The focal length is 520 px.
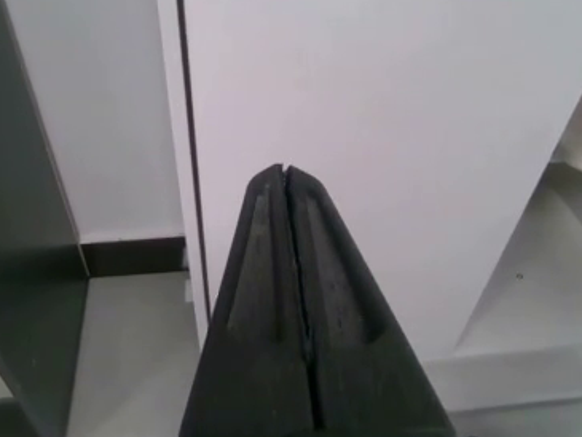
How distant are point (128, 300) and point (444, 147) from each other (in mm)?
508

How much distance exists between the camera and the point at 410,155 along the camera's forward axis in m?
0.34

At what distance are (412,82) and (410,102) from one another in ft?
0.05

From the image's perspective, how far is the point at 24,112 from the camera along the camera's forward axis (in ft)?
1.65

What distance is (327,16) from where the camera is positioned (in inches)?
10.36

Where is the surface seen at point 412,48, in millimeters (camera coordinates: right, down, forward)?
(64, -92, 284)

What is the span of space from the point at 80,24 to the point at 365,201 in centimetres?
33.9

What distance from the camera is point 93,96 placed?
54.2 cm

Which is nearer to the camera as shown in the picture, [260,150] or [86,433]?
[260,150]

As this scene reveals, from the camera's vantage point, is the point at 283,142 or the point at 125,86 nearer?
the point at 283,142

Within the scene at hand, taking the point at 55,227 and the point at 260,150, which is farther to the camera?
the point at 55,227

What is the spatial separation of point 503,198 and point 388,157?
101 mm

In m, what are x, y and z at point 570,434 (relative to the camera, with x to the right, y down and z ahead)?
(0.317, 0.247, 0.628)

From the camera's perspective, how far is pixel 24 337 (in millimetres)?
471

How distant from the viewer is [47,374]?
0.52 m

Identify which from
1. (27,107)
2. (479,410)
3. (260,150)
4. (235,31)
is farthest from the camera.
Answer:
(479,410)

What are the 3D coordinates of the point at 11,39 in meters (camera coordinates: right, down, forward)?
(-0.272, -0.175, 0.477)

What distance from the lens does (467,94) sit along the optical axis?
31.2cm

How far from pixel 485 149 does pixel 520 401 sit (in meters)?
0.40

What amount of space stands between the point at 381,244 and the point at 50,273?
37.5 centimetres

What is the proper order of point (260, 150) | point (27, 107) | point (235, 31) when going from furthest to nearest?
point (27, 107) → point (260, 150) → point (235, 31)

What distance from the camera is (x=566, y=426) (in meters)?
0.64

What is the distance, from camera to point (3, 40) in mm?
455
